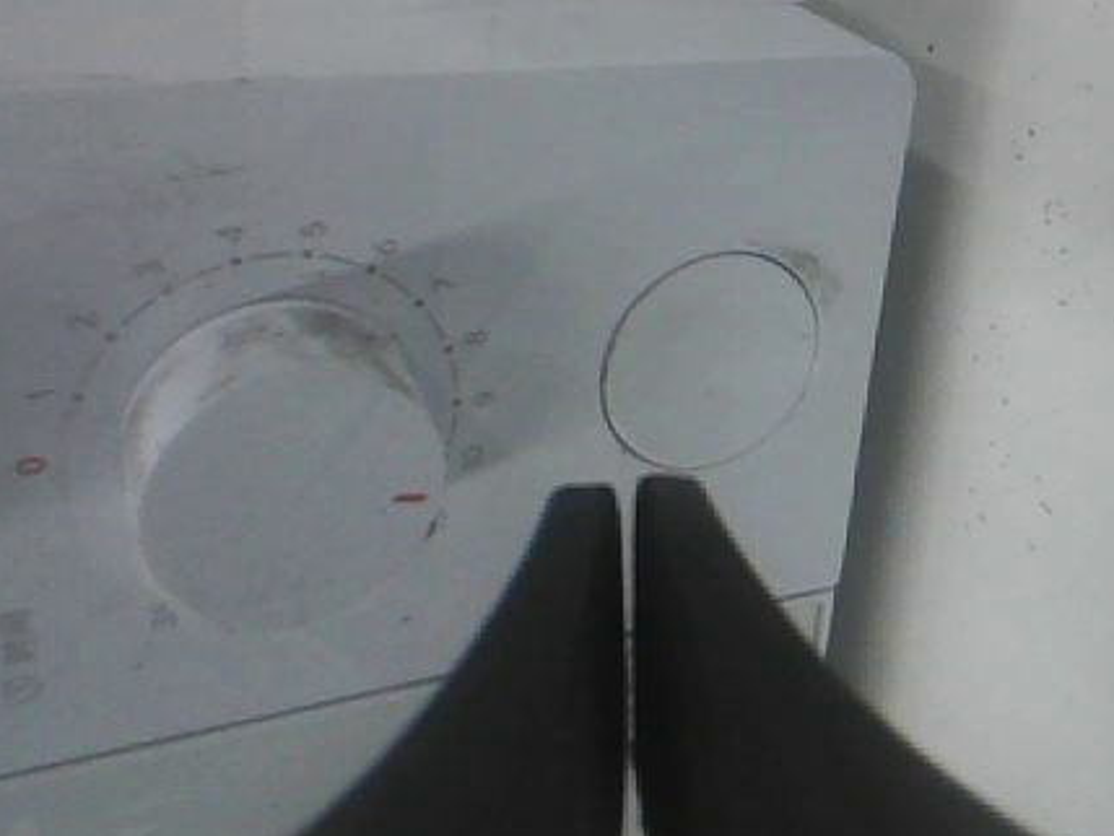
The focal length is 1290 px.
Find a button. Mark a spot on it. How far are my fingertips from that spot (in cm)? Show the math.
Where the fingertips would meet: pixel (597, 577), depth ≈ 12.0 cm
Button: pixel (710, 359), depth ≈ 18.6 cm
Ahead = object depth - fingertip depth = 18.6 - 12.0 = 6.6 cm
Right of the fingertips ≈ 1.6 cm
Down from the fingertips ≈ -1.4 cm
Straight-line distance = √(ahead² + right² + down²) = √(6.6² + 1.6² + (-1.4)²) = 6.9 cm
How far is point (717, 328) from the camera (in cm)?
18.5
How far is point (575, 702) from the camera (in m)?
0.080
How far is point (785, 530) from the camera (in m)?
0.205
